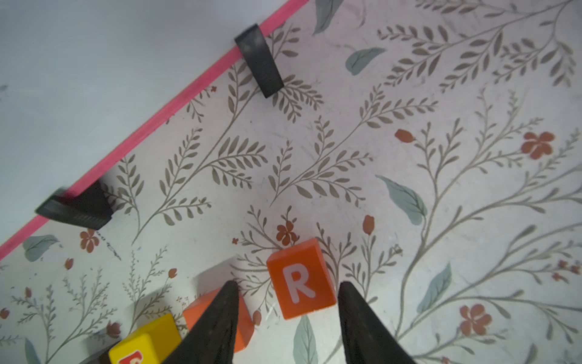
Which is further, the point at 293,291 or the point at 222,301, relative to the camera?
the point at 293,291

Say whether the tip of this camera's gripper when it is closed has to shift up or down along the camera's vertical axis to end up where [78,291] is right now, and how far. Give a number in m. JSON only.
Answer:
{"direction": "down", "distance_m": 0.025}

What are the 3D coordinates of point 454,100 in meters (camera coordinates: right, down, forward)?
(0.091, -0.040, 0.112)

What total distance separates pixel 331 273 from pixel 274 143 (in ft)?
0.262

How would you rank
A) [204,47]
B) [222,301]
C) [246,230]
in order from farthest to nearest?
[246,230]
[204,47]
[222,301]

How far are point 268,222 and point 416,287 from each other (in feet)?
0.293

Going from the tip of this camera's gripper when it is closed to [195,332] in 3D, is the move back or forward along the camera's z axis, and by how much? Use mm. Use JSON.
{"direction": "back", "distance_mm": 30}

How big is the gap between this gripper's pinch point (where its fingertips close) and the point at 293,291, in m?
0.013

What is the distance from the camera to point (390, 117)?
116 millimetres

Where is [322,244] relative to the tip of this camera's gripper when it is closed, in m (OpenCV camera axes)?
(0.019, -0.015, 0.025)

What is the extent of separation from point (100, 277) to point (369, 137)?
0.201 meters

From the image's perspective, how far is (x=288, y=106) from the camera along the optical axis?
126mm

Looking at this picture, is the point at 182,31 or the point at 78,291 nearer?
the point at 182,31

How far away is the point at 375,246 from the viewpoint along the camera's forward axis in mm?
115

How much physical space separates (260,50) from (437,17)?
102 mm

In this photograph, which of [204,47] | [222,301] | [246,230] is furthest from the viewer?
[246,230]

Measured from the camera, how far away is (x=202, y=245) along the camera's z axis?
0.132 metres

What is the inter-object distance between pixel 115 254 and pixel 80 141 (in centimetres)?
7.7

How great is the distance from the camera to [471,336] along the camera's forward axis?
0.106 metres

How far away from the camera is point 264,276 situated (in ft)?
0.409

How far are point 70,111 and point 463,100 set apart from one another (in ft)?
0.660

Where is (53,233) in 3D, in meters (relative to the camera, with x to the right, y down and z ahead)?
(-0.174, 0.038, 0.151)

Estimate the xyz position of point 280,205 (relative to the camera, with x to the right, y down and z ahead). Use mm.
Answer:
(-4, 15, 125)

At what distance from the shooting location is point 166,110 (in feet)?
0.371

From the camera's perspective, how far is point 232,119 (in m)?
0.132

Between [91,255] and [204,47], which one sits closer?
[204,47]

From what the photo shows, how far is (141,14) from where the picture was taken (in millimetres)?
86
